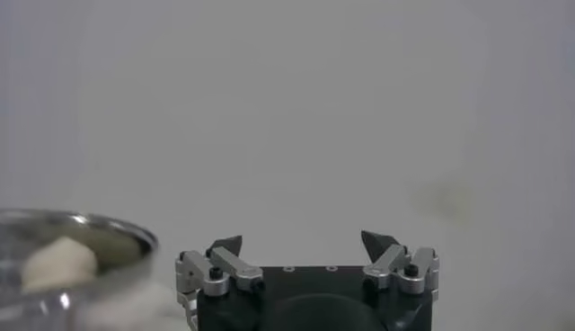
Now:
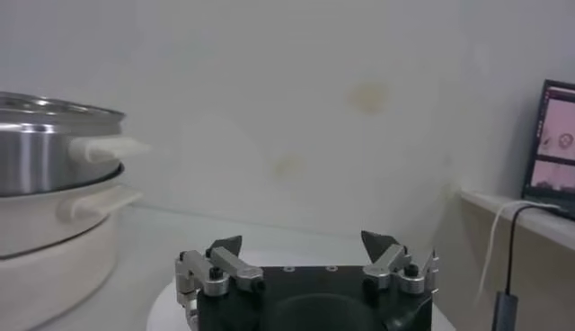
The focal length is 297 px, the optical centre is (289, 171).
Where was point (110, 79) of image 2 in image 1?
[163, 180]
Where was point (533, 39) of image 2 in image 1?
out of view
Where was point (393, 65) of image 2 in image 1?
[475, 160]
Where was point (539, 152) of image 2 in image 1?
out of view
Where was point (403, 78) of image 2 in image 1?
[490, 175]
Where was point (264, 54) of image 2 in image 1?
[319, 152]
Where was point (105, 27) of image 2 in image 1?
[163, 131]
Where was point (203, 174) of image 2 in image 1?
hidden
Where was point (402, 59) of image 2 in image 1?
[486, 153]
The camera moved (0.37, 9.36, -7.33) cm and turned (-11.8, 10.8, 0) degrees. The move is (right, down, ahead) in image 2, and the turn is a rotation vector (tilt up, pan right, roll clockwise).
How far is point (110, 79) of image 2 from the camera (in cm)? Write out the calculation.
Same point in image 1: (163, 180)
Lens distortion: small
Without the rotation = (163, 180) rotated by (11.8, -10.8, 0) degrees = (87, 116)
Parallax in y = 116 - 79 = 37 px
Pixels from centre = 116 - 171 = -55 px
Depth = (focal length × move down - pixels from centre × move ahead) / parallax = (297 × 9.36 - (-55) × (-7.33)) / 37 = (2779.92 - 403.15) / 37 = 2376.77 / 37 = 64.2 cm
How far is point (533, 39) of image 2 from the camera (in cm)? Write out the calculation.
Same point in image 1: out of view, so can't triangulate
Depth ≈ 62.0 cm
